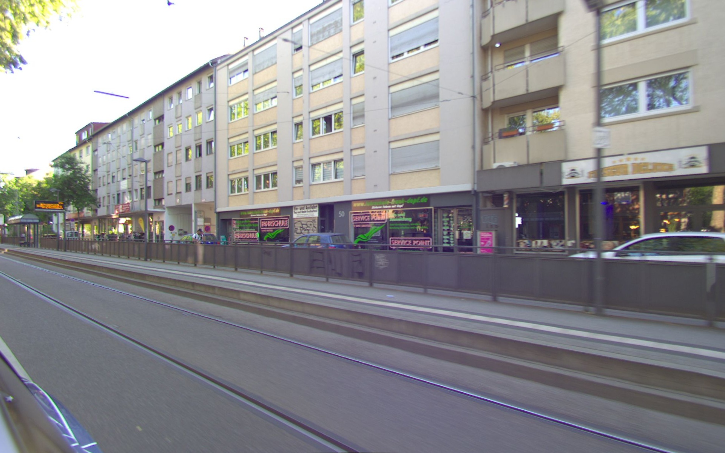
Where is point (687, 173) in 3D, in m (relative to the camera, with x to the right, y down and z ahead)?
(9.05, -1.37, 10.31)

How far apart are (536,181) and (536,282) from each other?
7.78 meters

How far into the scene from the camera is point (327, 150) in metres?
22.4

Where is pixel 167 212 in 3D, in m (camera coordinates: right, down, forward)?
(-19.09, -1.21, 38.07)

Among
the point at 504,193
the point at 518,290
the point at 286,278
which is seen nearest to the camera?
the point at 518,290

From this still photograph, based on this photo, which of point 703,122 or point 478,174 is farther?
point 478,174

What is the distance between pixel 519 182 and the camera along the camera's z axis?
43.6ft

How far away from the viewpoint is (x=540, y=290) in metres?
6.21

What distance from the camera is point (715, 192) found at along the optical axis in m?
12.9

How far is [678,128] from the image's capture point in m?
11.7

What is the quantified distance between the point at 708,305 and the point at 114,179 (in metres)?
56.3

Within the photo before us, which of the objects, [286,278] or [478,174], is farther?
[478,174]

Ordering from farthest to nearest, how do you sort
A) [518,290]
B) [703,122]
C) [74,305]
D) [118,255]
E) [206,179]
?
[206,179], [118,255], [703,122], [74,305], [518,290]

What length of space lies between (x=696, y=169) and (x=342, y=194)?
15.1m

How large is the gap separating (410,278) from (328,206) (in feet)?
52.5

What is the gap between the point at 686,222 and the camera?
44.1 ft

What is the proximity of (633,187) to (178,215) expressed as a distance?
3808 cm

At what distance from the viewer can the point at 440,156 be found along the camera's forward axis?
17332mm

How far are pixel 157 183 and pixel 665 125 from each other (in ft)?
133

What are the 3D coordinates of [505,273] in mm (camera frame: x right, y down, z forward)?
(2587, 812, 6569)

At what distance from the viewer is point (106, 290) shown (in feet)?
33.3

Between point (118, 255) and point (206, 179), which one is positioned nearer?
point (118, 255)

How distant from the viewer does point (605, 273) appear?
214 inches
